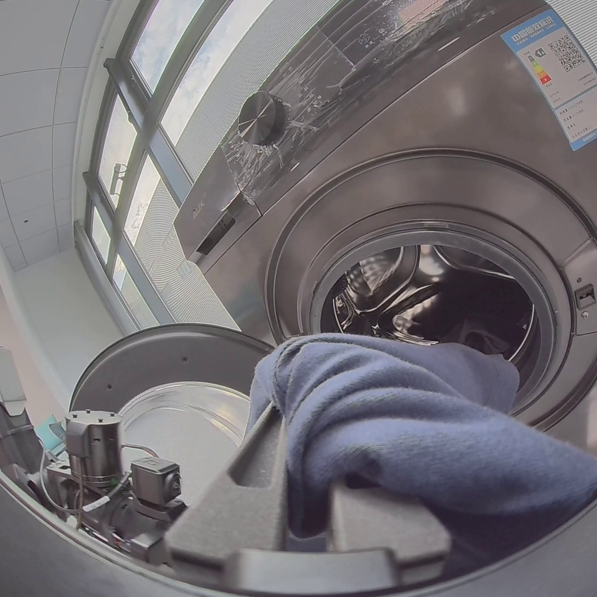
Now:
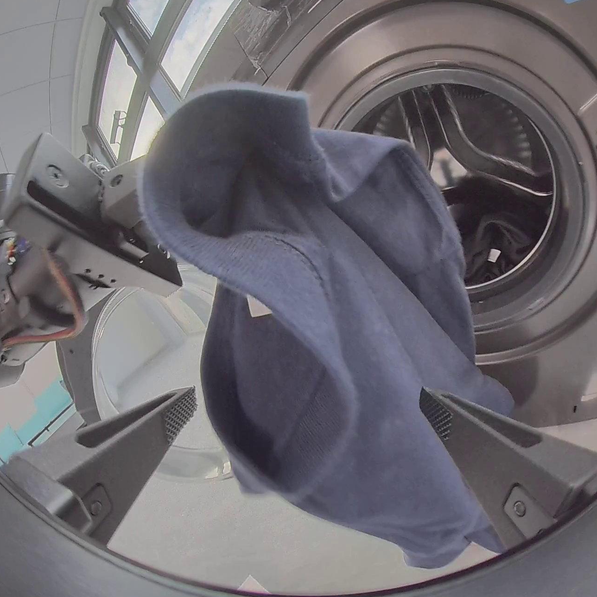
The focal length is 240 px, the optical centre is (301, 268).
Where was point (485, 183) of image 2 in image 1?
[468, 273]
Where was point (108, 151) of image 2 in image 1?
[108, 202]
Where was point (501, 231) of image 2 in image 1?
[482, 338]
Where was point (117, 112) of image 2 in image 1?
[117, 165]
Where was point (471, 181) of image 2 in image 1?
[455, 272]
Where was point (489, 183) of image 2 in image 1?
[472, 273]
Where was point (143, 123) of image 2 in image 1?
[142, 179]
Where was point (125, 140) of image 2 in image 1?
[124, 192]
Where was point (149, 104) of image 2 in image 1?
[148, 163]
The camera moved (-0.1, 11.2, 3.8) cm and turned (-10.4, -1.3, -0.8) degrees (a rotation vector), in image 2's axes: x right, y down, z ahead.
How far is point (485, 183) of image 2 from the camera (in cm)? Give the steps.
Match in image 1: (468, 273)
Lens distortion: too large to triangulate
Estimated depth ≈ 40.0 cm
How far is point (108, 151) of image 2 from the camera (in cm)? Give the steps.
Match in image 1: (108, 202)
Lens distortion: too large to triangulate
Estimated depth ≈ 207.0 cm
